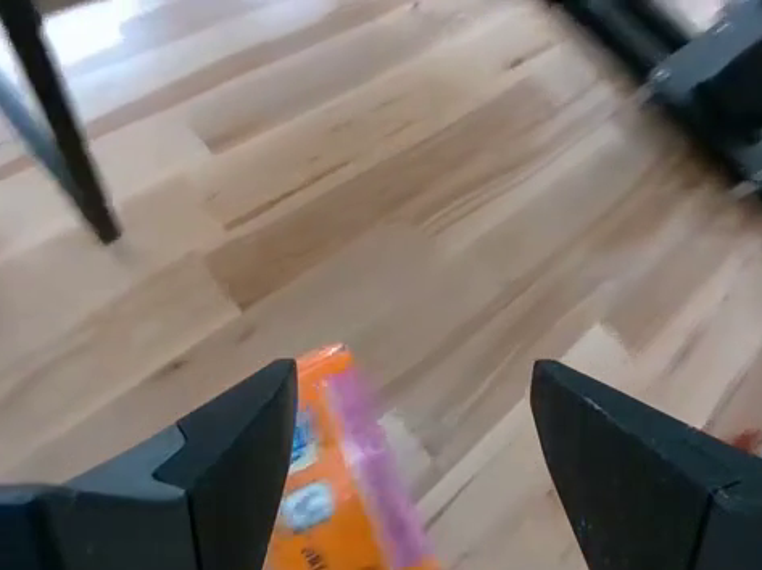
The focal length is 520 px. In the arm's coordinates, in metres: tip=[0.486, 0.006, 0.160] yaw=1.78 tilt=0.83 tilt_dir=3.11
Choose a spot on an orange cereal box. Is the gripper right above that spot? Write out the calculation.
Orange cereal box: at (347, 536)
Where the gripper would land: (372, 427)
Gap right in the picture ~ -0.007 m
Gap up in the picture ~ -0.028 m
Picture right, in the arm's axes = (cos(yaw), sin(yaw)) = (cos(1.78), sin(1.78)) = (-0.208, 0.978)
Picture up, in the arm's axes = (-sin(yaw), cos(yaw)) = (-0.978, -0.208)
Move = gap right * picture right + gap up * picture up = -0.007 * (-0.208, 0.978) + (-0.028) * (-0.978, -0.208) = (0.029, -0.001) m
Target = tip + move = (0.486, 0.006) + (0.029, -0.001) = (0.515, 0.005) m
Length of the move = sqrt(0.029**2 + (-0.001)**2) = 0.029 m
Lined up (within 0.02 m)? 0.029 >= 0.02, so no
